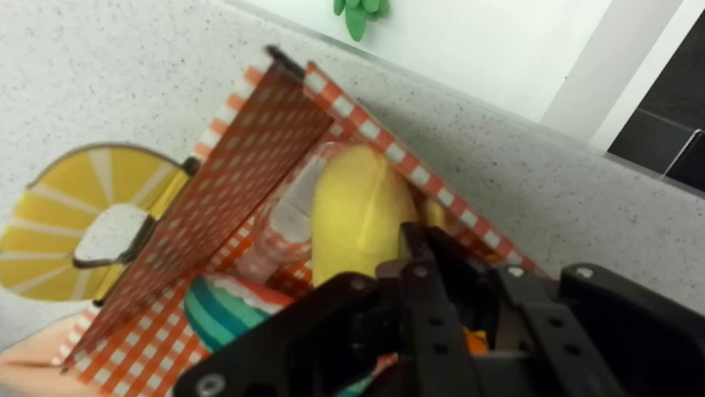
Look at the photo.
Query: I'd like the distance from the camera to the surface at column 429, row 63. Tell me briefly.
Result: About 366 millimeters.
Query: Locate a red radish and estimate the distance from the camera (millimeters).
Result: I don't see any red radish in this image.
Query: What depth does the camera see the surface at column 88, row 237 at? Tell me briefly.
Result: 287 millimeters from the camera.
